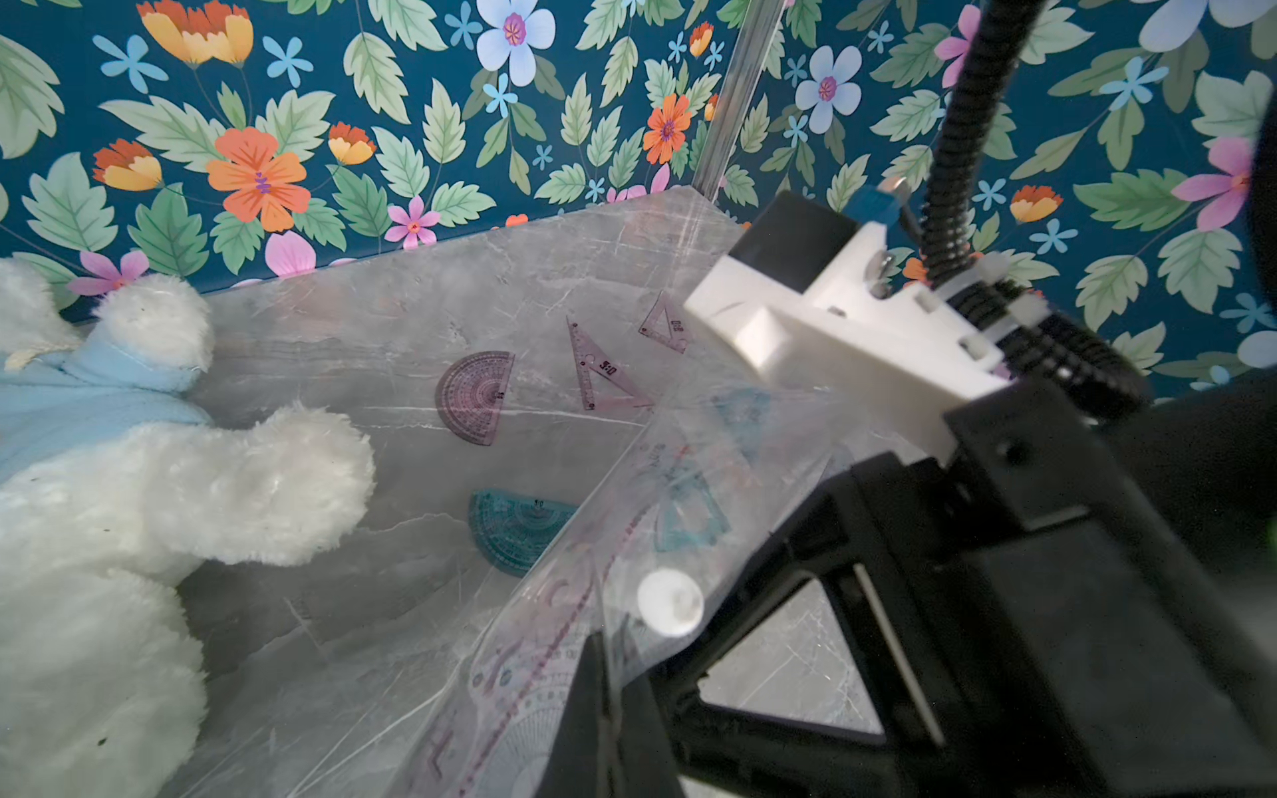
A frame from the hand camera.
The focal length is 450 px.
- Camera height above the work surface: 32.0 cm.
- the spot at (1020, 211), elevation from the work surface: 16.1 cm.
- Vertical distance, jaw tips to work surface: 21.6 cm.
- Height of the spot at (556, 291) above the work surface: 0.0 cm.
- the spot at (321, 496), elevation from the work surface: 10.1 cm.
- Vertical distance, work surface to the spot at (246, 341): 0.0 cm.
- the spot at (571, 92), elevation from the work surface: 12.5 cm.
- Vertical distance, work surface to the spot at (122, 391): 8.8 cm.
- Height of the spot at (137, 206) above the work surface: 6.3 cm.
